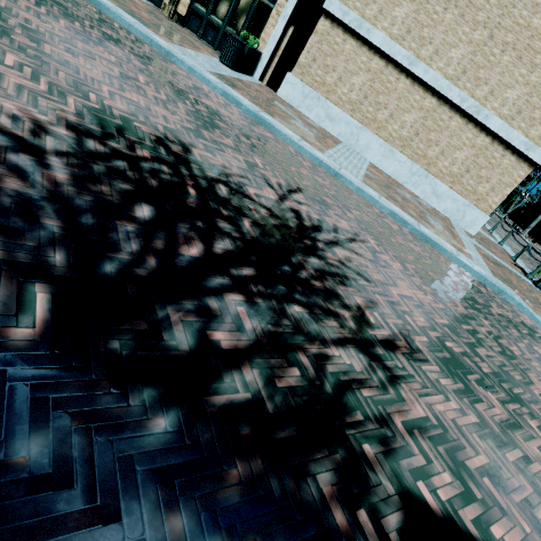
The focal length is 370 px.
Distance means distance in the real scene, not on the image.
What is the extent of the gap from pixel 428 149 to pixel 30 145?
13.4 meters

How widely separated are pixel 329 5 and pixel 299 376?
556 inches

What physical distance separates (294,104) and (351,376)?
13.3 meters

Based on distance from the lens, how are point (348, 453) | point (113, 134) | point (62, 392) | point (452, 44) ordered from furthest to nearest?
point (452, 44), point (113, 134), point (348, 453), point (62, 392)

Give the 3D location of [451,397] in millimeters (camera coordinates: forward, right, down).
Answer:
(3718, 1899, 1332)

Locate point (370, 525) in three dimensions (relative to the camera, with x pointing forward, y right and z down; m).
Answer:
(2.06, 0.59, 1.49)

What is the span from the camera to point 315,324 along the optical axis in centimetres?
343

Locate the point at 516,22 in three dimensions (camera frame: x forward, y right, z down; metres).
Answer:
(11.53, 7.76, -7.78)

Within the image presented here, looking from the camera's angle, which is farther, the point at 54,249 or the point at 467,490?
the point at 467,490

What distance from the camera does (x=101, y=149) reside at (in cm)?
387

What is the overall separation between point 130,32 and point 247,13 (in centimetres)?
655

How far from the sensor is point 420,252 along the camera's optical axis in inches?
310

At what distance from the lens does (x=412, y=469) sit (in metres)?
2.61

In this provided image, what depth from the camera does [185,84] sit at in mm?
8082

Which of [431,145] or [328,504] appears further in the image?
[431,145]

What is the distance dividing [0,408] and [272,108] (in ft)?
36.6

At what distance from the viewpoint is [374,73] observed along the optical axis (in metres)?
13.2

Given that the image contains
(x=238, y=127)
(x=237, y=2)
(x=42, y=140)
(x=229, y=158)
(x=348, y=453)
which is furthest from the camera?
(x=237, y=2)

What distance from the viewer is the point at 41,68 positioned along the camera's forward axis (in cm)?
466

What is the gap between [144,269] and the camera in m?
2.78

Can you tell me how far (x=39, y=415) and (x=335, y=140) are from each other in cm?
1344

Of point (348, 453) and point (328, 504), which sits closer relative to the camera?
point (328, 504)

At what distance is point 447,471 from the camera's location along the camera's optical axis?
2.79 meters
